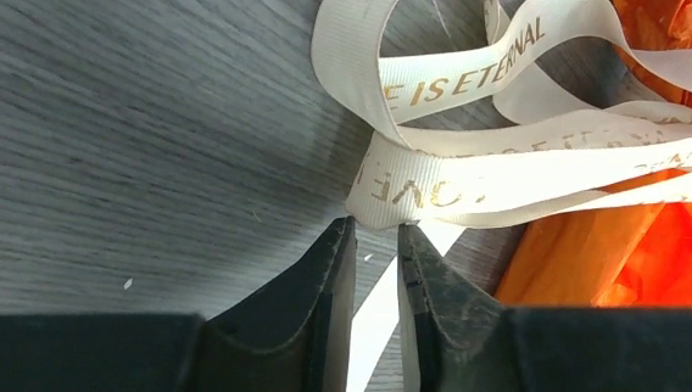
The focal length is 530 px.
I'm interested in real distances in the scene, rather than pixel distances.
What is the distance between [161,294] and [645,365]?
0.120 meters

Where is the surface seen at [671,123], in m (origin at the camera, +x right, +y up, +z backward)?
(0.113, 0.025, -0.172)

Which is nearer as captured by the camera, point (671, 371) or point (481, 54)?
point (671, 371)

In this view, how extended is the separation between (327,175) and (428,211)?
3.0 cm

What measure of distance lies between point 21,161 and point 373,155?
84 millimetres

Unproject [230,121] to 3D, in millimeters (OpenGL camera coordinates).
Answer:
(-27, 18, -125)

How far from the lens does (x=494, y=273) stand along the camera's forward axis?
0.238m

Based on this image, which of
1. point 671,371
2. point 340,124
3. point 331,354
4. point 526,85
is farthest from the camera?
point 526,85

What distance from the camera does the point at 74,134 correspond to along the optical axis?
0.105 metres

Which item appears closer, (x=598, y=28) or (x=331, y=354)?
(x=331, y=354)

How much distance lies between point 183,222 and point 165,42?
0.042 meters

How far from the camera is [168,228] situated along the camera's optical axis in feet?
0.414

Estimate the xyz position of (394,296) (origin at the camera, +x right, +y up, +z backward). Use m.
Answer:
(0.018, -0.037, -0.195)

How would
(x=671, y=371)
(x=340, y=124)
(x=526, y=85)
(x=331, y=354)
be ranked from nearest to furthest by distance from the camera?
(x=671, y=371) < (x=331, y=354) < (x=340, y=124) < (x=526, y=85)

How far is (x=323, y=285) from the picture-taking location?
96mm

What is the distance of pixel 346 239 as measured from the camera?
128 mm

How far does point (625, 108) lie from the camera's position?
0.184 meters

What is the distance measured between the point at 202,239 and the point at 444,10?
9.5 centimetres

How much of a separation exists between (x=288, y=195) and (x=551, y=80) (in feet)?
0.381

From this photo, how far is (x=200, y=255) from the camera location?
0.135 m

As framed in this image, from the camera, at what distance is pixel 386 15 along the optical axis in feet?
0.392

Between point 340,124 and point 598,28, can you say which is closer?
point 340,124

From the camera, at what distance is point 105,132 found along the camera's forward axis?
0.109m
